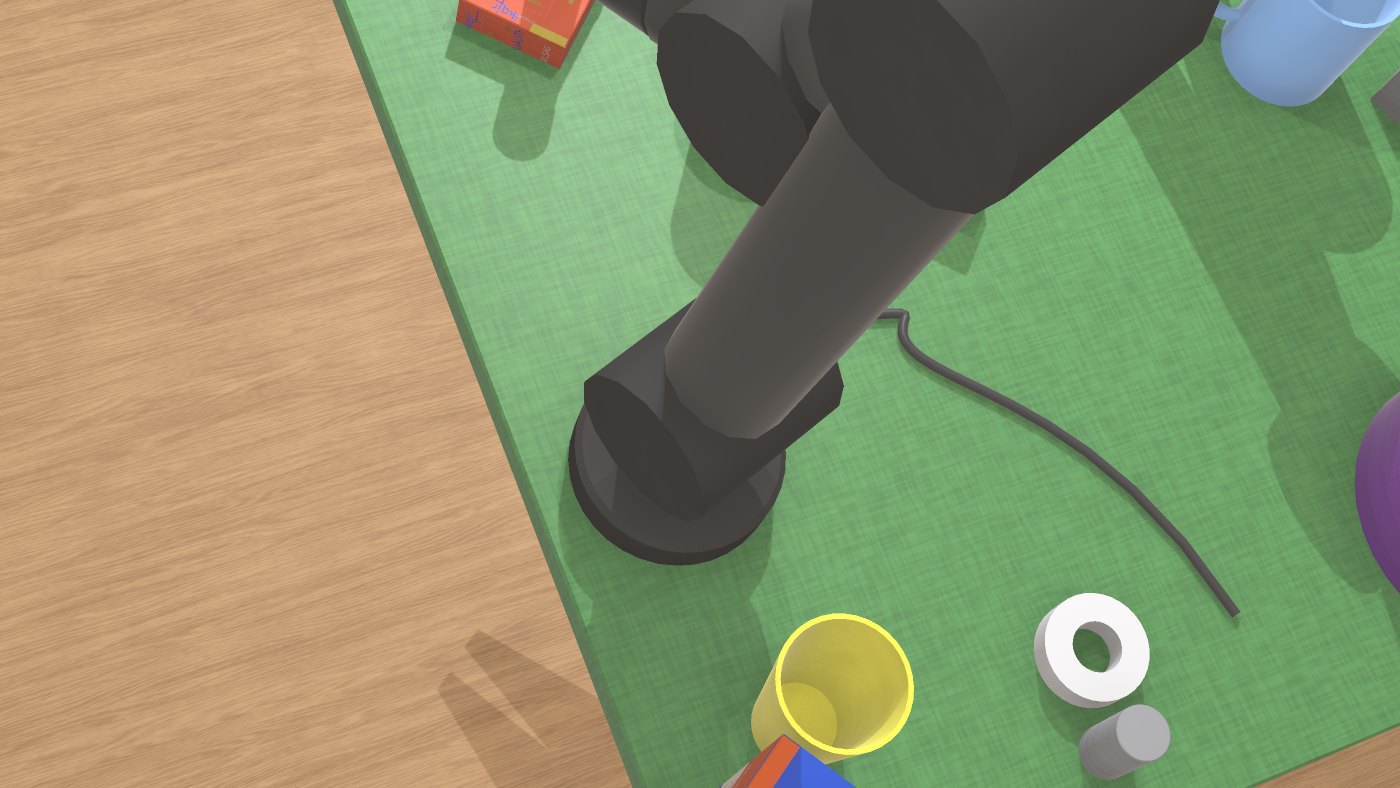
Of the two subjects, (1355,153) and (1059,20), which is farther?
(1355,153)

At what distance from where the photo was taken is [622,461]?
3.611 feet

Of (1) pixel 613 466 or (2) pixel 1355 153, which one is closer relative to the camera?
(1) pixel 613 466

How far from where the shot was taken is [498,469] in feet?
6.969

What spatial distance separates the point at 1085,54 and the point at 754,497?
0.551 meters

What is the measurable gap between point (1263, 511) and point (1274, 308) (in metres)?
0.149

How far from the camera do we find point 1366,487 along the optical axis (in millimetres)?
1275

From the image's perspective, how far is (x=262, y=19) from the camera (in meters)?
2.264

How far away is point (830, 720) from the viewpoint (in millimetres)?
1156

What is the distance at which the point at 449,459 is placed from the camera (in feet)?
6.946

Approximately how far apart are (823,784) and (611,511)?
0.242 meters

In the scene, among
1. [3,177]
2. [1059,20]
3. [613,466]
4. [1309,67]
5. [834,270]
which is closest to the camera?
[1059,20]

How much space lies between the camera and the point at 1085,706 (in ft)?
3.914

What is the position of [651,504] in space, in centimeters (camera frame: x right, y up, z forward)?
(-2.9, -6.5, 114.9)

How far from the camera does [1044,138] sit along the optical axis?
0.653m

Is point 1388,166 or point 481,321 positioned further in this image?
point 1388,166

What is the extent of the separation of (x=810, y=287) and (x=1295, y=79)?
652 millimetres

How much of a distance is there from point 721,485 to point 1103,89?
1.412 ft

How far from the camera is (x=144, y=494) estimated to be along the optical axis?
203.6 cm

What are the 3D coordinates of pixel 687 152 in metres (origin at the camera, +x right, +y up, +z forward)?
(-0.008, 0.158, 1.280)

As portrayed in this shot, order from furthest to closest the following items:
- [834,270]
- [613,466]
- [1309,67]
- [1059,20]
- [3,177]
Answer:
[3,177] → [1309,67] → [613,466] → [834,270] → [1059,20]

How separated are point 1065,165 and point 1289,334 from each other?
190 millimetres

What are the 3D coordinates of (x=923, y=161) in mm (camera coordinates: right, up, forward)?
(79, 82, 691)
